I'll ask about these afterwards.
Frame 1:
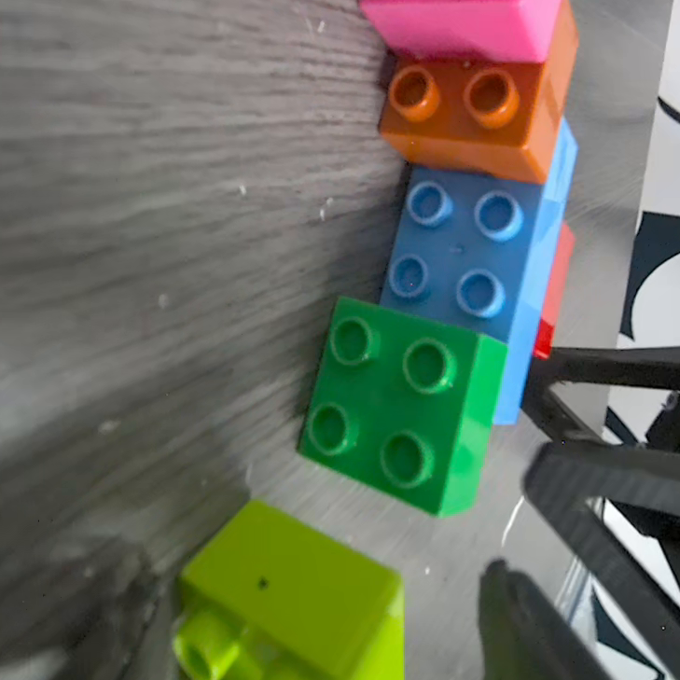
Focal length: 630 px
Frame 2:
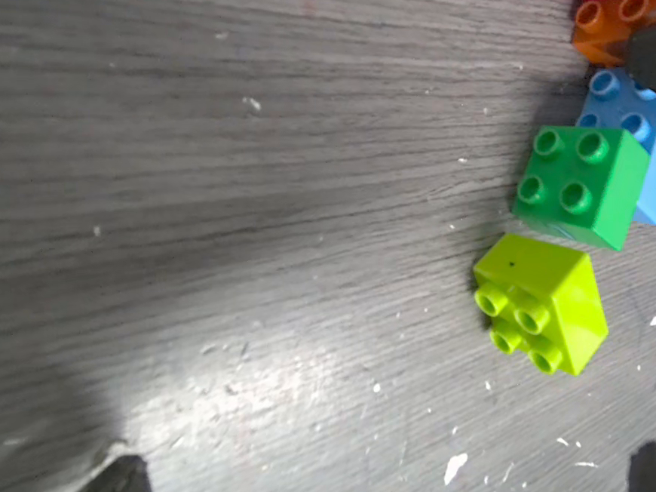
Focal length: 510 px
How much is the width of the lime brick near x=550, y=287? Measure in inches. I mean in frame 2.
Roughly 1.6 inches.
